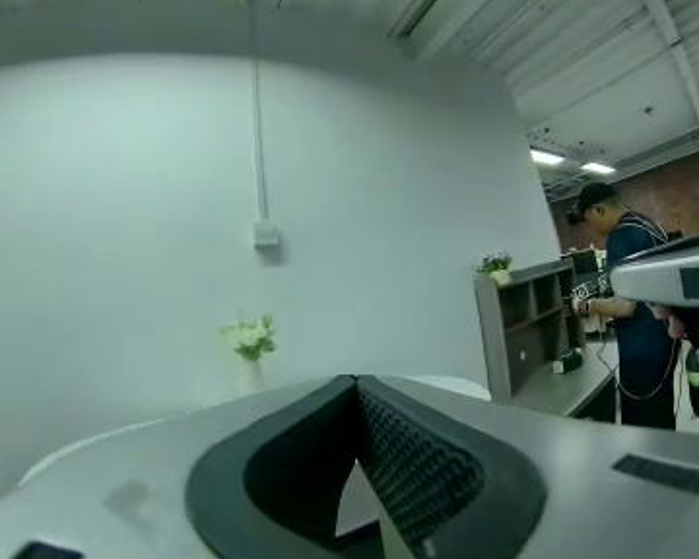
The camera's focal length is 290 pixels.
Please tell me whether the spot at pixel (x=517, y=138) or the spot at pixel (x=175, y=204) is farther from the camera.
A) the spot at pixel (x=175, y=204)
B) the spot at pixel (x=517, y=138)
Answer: B
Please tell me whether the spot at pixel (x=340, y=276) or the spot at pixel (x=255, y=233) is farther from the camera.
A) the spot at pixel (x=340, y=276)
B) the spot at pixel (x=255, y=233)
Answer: A
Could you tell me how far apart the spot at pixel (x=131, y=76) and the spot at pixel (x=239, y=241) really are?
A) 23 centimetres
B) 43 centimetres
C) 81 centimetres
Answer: C
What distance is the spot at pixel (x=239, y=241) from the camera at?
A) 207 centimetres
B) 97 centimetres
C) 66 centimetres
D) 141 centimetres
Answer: B
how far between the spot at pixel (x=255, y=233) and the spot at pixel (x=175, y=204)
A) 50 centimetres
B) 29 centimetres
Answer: B
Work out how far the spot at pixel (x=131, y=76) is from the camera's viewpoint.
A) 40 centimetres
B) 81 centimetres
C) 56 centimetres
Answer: B
